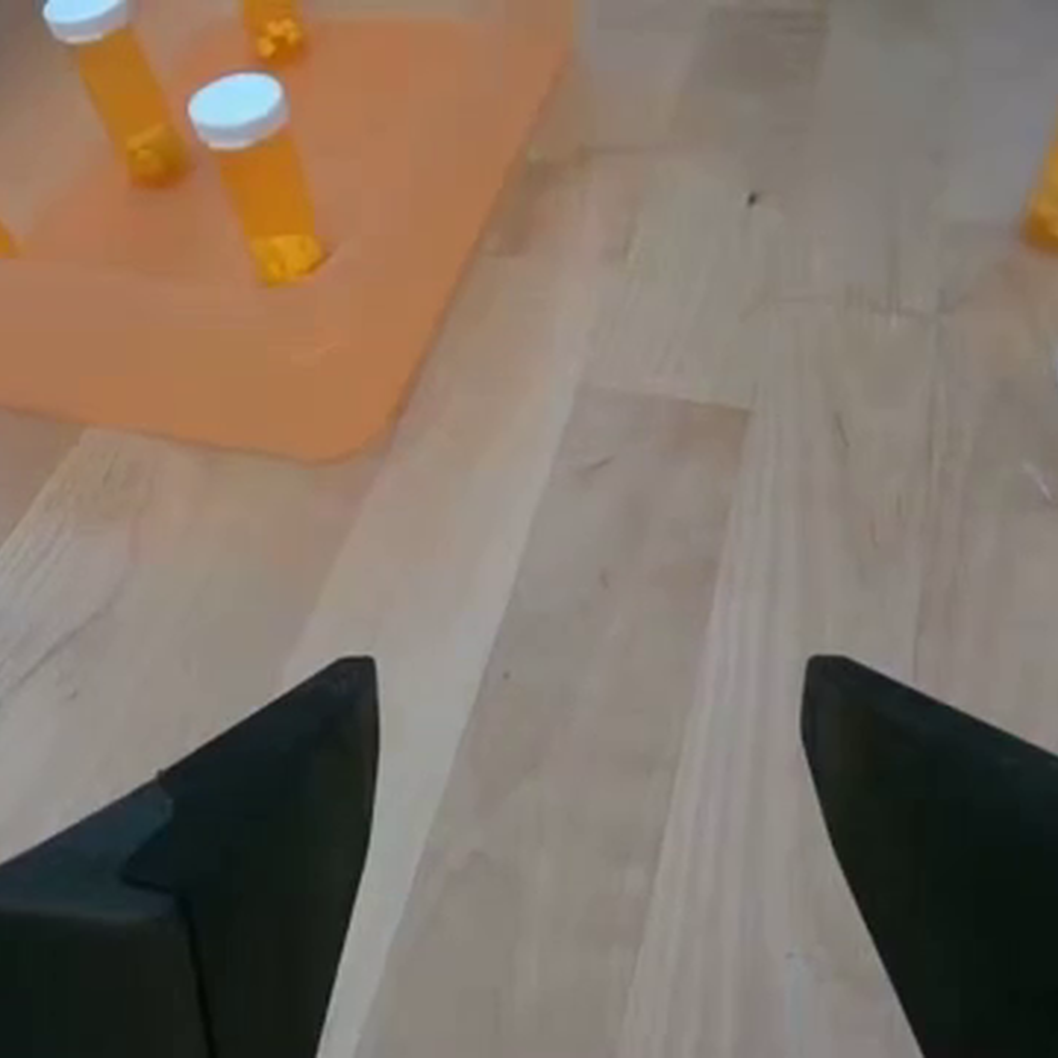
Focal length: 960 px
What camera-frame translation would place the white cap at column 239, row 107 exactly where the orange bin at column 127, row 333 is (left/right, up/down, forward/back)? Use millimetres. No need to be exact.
Left: 19 mm, down: 67 mm, back: 27 mm

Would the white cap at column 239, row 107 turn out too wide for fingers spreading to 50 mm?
No

